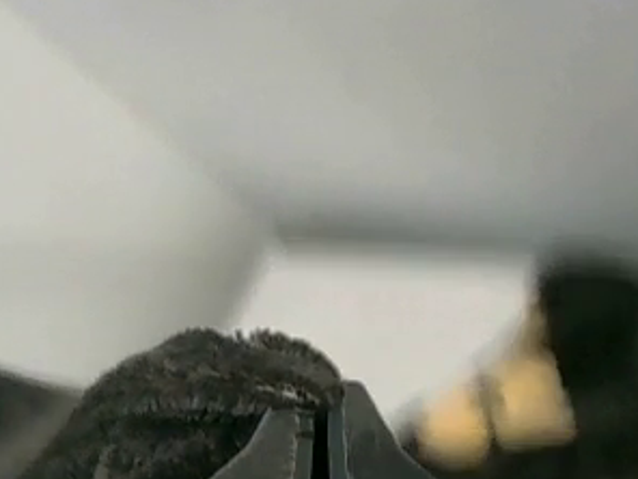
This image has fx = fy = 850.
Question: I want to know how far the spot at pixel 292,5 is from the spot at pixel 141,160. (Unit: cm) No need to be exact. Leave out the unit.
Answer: 44

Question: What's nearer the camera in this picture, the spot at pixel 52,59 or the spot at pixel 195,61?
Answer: spot at pixel 195,61

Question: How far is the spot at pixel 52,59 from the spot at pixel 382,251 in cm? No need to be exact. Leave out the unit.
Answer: 42

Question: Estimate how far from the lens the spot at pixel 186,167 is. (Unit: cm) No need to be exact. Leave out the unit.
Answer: 105

